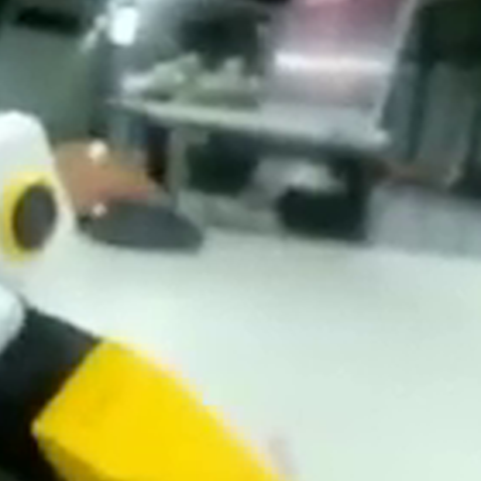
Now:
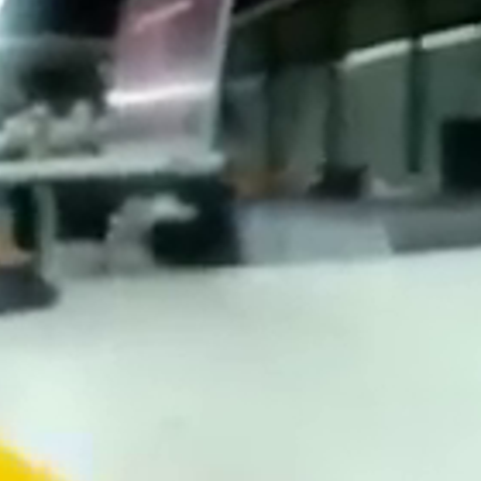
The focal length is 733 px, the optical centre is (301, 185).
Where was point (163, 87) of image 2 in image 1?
[332, 57]
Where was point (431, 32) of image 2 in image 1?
out of view
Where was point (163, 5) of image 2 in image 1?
out of view
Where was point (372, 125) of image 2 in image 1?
out of view
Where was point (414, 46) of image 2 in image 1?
out of view
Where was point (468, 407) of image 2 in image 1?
out of view
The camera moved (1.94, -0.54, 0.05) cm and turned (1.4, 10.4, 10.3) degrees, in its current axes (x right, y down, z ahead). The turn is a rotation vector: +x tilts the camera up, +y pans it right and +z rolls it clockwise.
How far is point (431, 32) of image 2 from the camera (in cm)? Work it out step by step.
Match in image 1: out of view, so can't triangulate
Estimated depth ~ 396.2 cm
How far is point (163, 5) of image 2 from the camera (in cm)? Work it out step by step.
Match in image 1: out of view, so can't triangulate
Estimated depth ~ 92.4 cm
